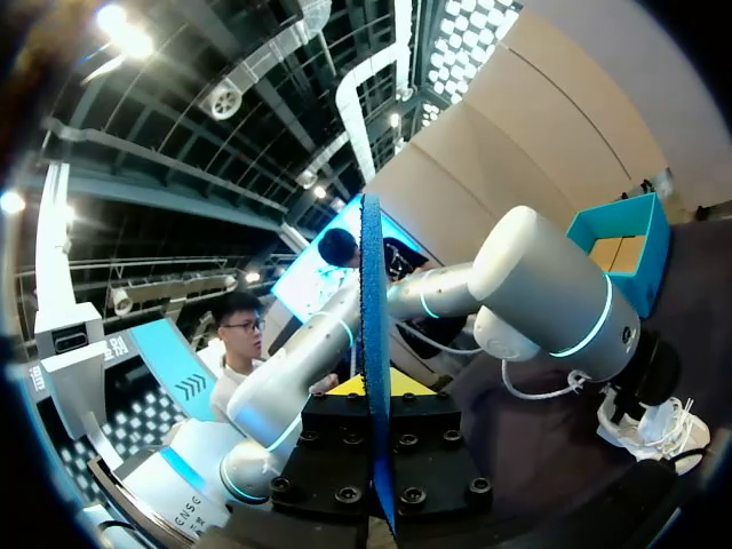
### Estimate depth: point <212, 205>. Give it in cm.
549.5 centimeters from the camera.

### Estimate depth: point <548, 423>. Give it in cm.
38.4 centimeters from the camera.

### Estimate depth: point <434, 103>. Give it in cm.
628.0 centimeters from the camera.

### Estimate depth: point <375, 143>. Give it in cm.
802.6 centimeters from the camera.

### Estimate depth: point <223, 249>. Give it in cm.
717.5 centimeters from the camera.

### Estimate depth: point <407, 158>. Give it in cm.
190.2 centimeters from the camera.

